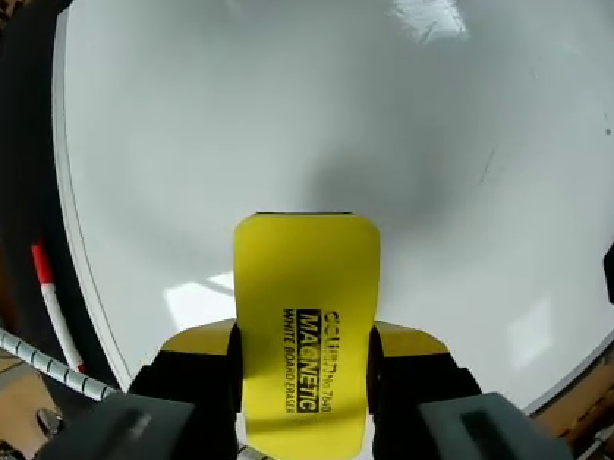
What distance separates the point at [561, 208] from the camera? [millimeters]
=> 217 millimeters
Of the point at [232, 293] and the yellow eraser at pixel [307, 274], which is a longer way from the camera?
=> the point at [232, 293]
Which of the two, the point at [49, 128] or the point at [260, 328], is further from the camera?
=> the point at [49, 128]
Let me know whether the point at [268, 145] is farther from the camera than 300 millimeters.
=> no
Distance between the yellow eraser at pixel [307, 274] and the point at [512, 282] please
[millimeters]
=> 215 millimeters
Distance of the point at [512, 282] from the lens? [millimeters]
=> 218 millimeters
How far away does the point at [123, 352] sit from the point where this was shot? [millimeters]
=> 211 millimeters
